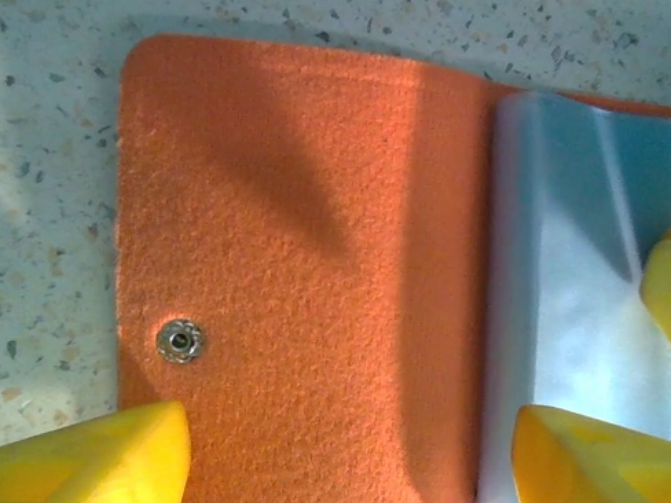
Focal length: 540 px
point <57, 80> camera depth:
9 cm.
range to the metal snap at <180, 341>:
9 cm.
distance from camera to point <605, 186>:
12 cm.
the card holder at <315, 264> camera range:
10 cm.
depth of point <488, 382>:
11 cm.
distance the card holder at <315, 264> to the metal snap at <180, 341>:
3 cm.
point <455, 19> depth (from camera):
11 cm.
